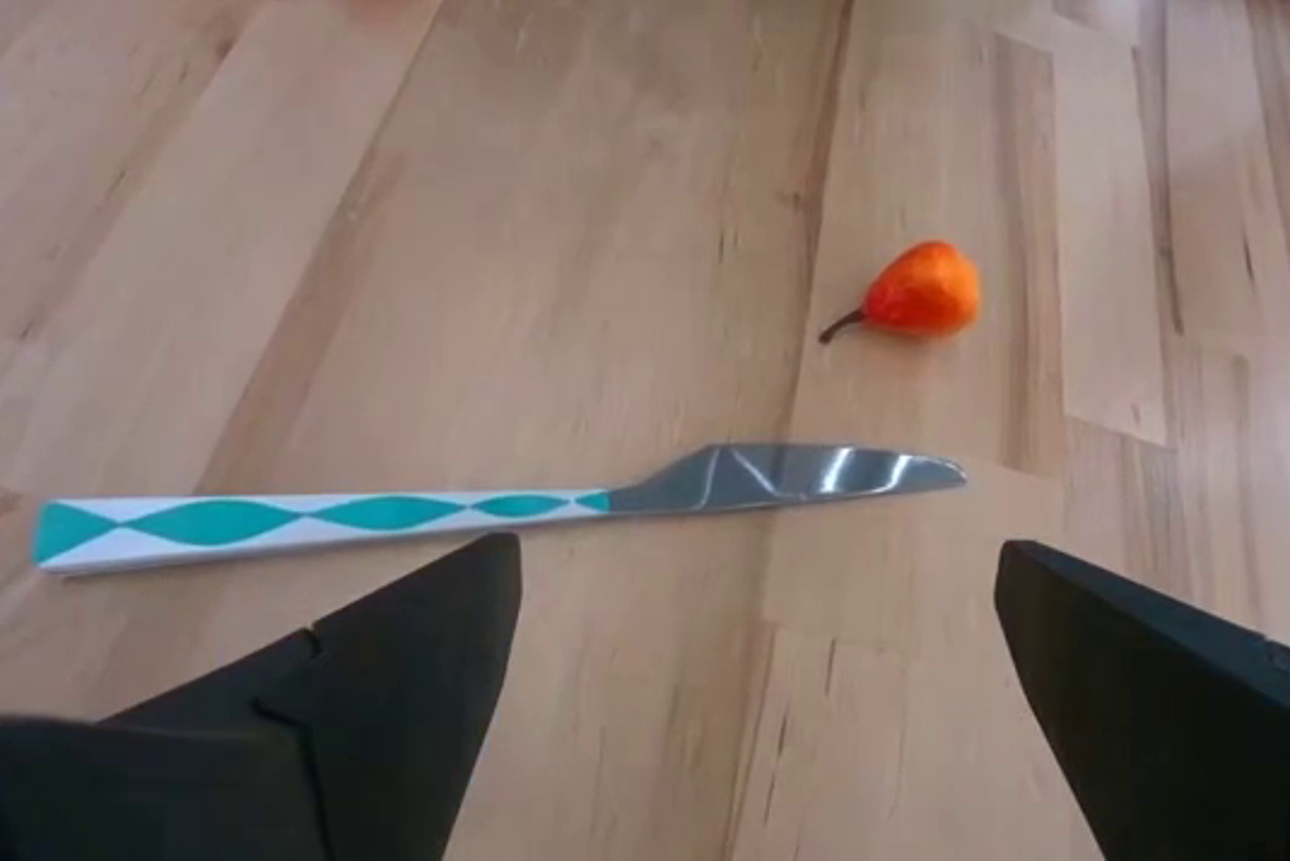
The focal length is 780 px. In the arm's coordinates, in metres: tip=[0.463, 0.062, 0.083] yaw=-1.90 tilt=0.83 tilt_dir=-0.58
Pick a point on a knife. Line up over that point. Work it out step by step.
Knife: at (136, 531)
Spot straight below the gripper: (643, 663)
Offset right in the picture ~ -0.112 m
Offset up in the picture ~ 0.021 m
Picture right, in the arm's axes = (cos(yaw), sin(yaw)) = (cos(-1.90), sin(-1.90)) = (-0.323, -0.946)
Picture up, in the arm's axes = (-sin(yaw), cos(yaw)) = (0.946, -0.323)
Move = offset right * picture right + offset up * picture up = -0.112 * (-0.323, -0.946) + 0.021 * (0.946, -0.323) = (0.056, 0.099) m
New position = tip + move = (0.463, 0.062) + (0.056, 0.099) = (0.519, 0.161) m
Distance to move = sqrt(0.056**2 + 0.099**2) = 0.114 m
Lined up before the move (within 0.02 m)? 0.114 >= 0.02, so no
